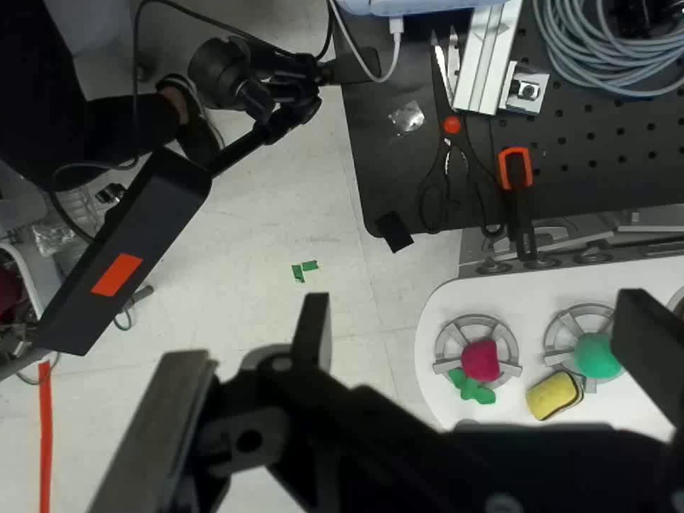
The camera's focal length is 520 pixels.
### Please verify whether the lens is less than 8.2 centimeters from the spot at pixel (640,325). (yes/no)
no

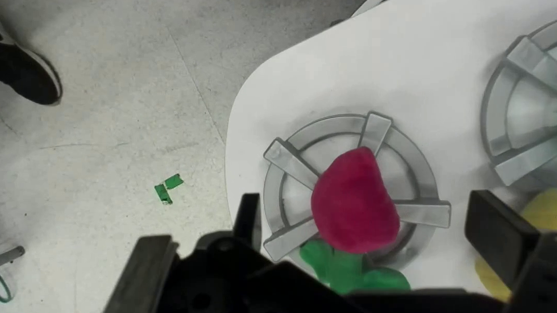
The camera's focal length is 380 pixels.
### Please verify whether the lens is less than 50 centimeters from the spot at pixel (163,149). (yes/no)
no

